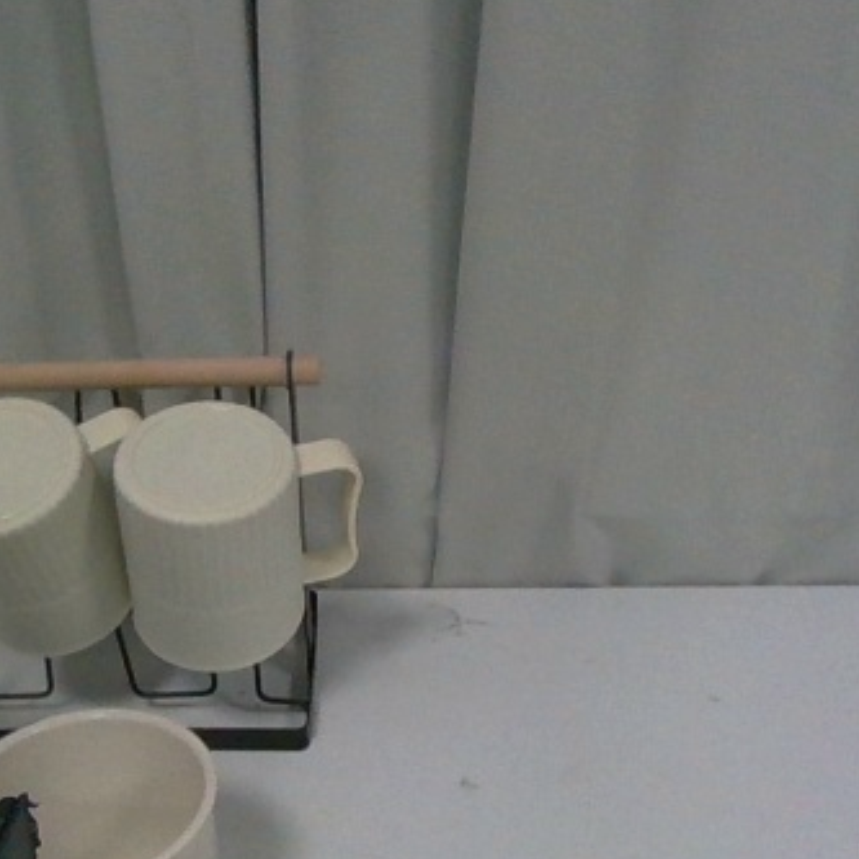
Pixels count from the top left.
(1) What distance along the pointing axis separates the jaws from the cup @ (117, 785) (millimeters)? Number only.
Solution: 234
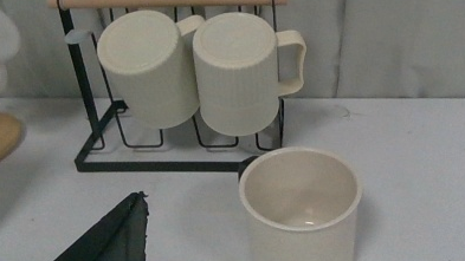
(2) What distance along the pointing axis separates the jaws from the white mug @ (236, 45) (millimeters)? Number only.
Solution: 305
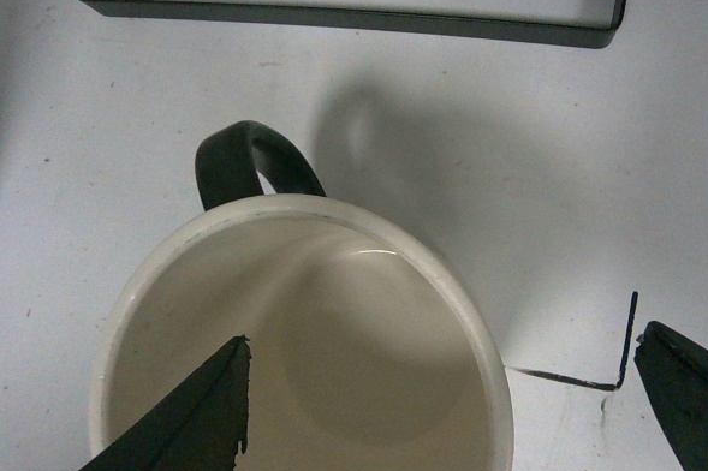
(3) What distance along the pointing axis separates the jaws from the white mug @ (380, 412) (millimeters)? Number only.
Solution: 45
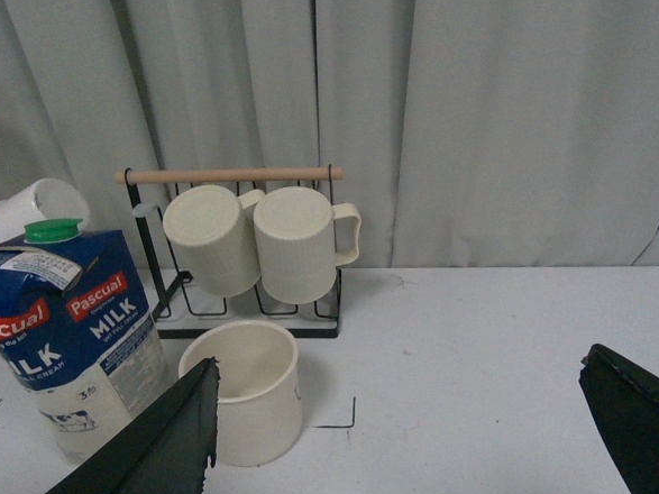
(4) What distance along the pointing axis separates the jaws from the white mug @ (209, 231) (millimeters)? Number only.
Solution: 296
